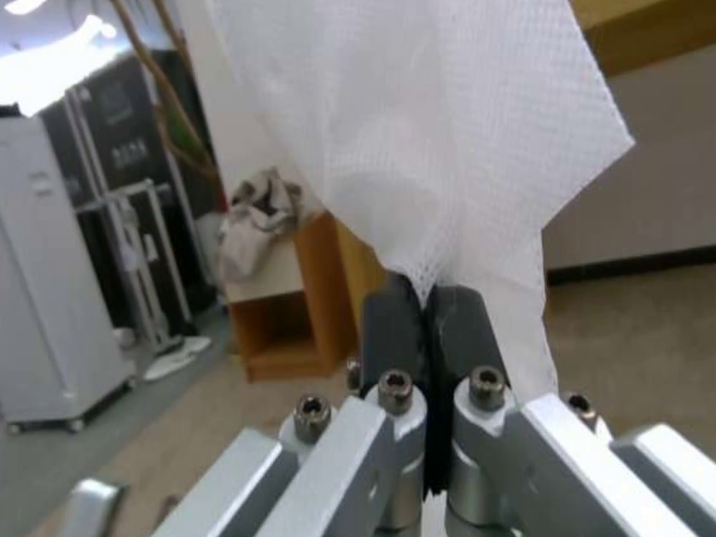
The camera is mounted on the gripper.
distance point (627, 319) and point (226, 428)
(Unit: m)
1.39 m.
How far away does point (627, 319) sit from the point where this was shot (m)?
1.29 m.
Say the depth of point (197, 325). (Unit: m)
2.65 m.
Distance of point (210, 196) from the lens (m)?
2.78 m.
